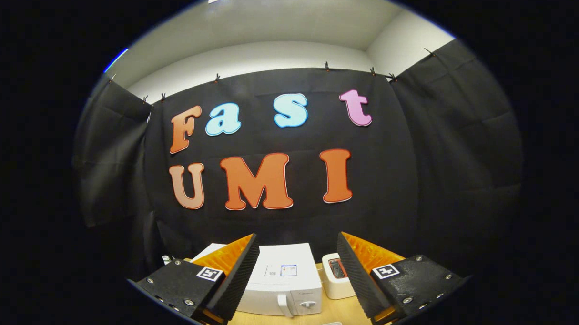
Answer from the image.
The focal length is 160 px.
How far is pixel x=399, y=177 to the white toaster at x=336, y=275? 68.3 centimetres
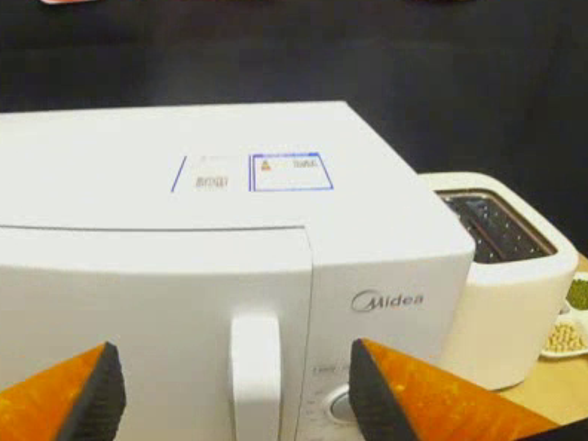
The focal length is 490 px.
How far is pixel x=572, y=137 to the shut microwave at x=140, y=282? 76.2 centimetres
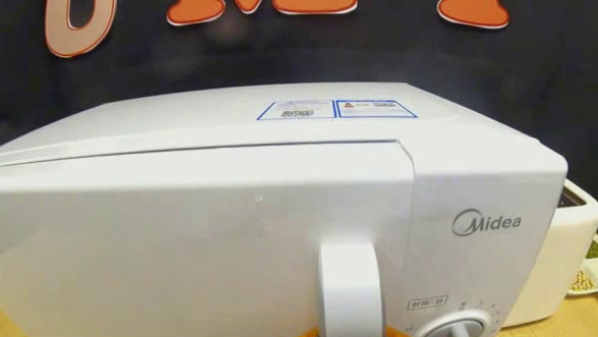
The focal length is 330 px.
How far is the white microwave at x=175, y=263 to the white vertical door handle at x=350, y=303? 7.7 centimetres
